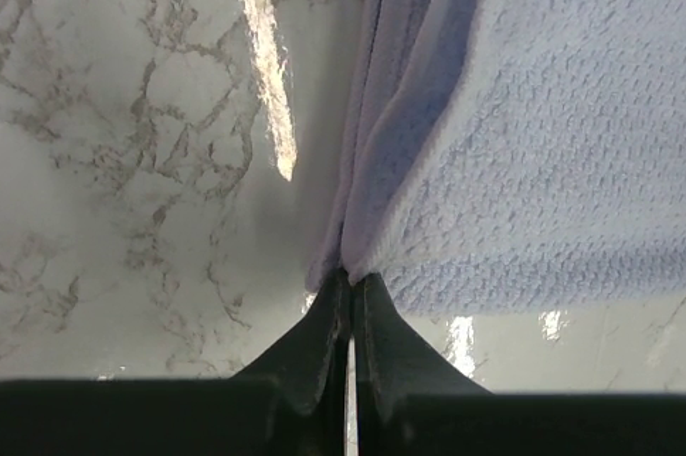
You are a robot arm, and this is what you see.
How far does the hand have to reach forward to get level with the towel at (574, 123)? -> 0.043 m.
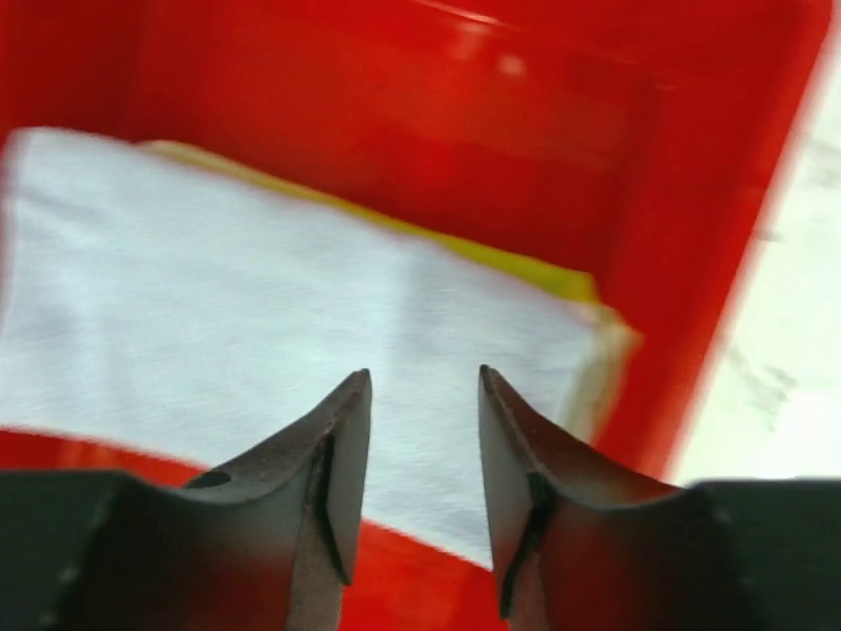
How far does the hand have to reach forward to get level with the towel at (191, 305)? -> 0.058 m.
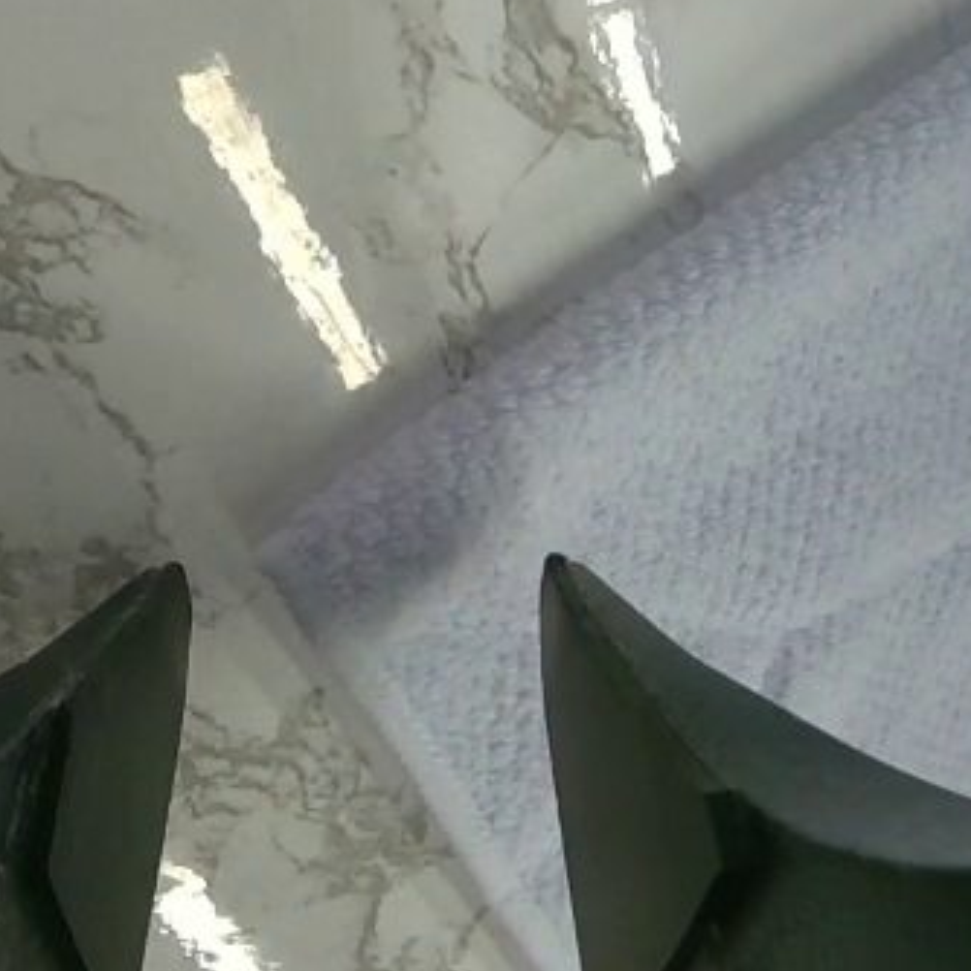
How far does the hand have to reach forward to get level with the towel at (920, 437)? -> 0.048 m.
